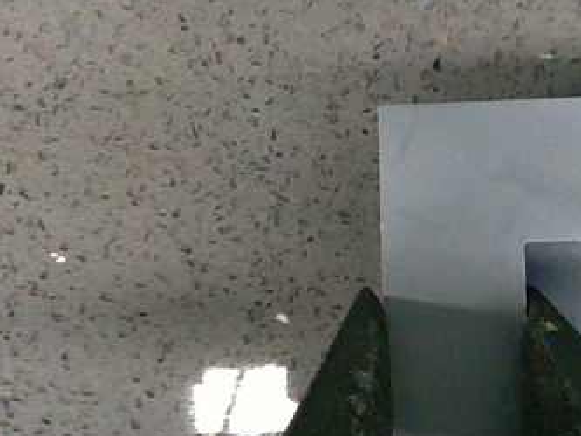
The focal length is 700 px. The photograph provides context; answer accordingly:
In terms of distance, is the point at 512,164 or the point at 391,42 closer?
the point at 512,164

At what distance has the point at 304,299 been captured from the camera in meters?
0.18

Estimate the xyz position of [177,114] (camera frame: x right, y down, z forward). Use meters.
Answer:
(-0.028, -0.026, 0.180)

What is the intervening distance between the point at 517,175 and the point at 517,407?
1.22 inches

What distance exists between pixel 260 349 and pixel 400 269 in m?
0.09

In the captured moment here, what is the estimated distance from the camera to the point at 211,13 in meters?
0.18

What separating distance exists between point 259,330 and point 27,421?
0.06m

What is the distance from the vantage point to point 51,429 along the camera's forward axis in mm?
183

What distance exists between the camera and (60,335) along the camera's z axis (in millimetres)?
183

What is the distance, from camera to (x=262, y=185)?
17.8 centimetres

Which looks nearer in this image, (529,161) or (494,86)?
(529,161)

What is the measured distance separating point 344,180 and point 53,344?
0.275ft

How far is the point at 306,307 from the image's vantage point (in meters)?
0.18

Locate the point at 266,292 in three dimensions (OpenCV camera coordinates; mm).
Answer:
(-6, 18, 178)

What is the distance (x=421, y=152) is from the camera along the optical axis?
3.73 inches

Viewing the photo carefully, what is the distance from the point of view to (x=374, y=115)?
17.5 cm

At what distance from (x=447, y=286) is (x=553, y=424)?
0.02 m

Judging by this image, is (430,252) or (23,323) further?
(23,323)

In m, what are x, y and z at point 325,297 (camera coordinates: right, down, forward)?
(0.009, 0.020, 0.176)

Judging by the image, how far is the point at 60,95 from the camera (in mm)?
184

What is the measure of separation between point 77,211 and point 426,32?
3.92 inches
